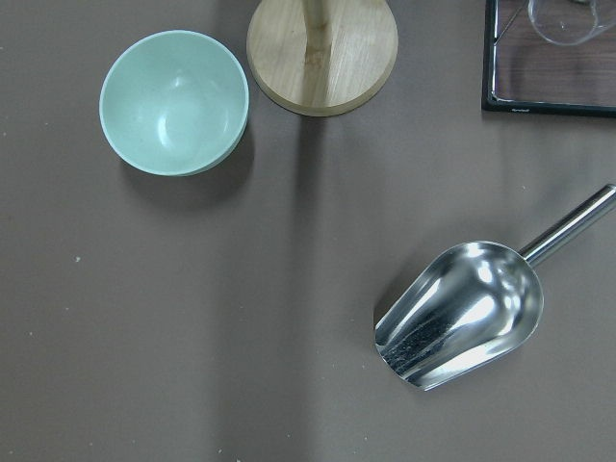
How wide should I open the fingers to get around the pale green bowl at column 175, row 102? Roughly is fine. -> ~134 millimetres
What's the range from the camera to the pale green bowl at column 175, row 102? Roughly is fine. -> ~442 millimetres
